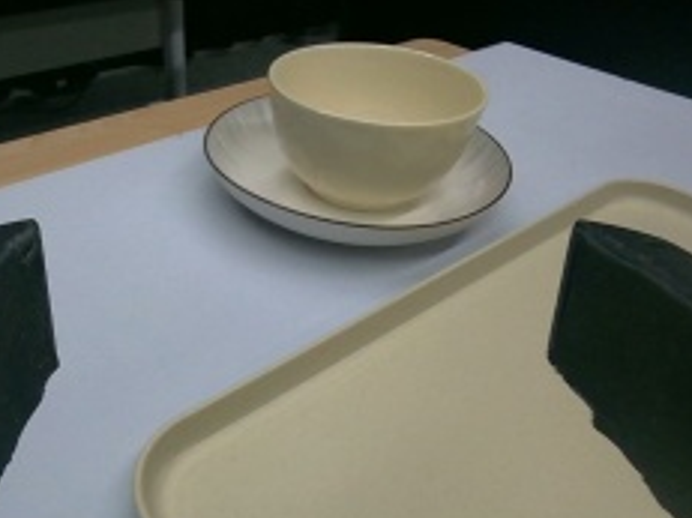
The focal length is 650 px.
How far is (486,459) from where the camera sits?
25.2 centimetres

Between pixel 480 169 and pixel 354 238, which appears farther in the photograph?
pixel 480 169

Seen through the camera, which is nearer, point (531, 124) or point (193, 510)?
point (193, 510)

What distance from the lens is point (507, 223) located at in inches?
15.87

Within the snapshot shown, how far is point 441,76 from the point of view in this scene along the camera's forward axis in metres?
0.407

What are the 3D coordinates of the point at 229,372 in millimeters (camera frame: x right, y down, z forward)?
(-51, 49, 275)

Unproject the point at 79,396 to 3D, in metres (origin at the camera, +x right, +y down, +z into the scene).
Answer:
(-0.109, 0.056, 0.251)

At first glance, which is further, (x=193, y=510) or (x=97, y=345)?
(x=97, y=345)

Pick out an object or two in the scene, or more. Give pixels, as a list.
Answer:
- bowl (375, 121)

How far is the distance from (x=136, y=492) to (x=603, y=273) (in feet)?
0.549

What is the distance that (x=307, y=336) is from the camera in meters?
0.300

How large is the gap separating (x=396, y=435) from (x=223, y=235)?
16.1cm

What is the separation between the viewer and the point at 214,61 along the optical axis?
7.885ft

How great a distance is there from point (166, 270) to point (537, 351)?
184 millimetres

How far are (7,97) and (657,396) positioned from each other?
2.301 meters

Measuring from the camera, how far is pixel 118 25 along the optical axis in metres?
1.727

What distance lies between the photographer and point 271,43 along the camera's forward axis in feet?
8.298

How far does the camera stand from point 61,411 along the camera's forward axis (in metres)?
0.244
